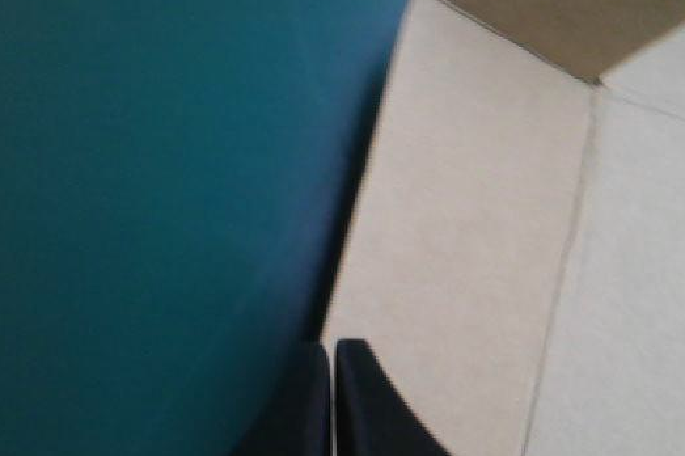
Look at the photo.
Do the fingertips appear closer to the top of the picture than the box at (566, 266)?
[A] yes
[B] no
[B] no
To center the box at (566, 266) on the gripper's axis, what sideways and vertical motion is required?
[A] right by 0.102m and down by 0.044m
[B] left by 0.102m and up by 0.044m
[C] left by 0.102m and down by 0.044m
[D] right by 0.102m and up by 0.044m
[A] right by 0.102m and down by 0.044m
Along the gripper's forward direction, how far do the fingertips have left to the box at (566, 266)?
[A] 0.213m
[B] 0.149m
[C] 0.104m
[B] 0.149m
